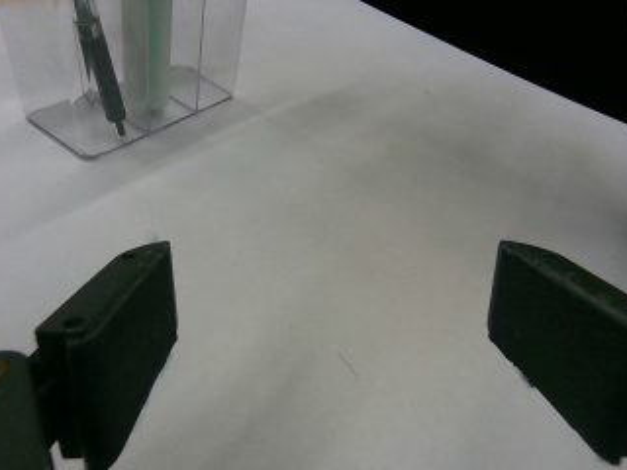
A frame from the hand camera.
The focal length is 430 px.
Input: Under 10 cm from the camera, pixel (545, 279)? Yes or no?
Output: yes
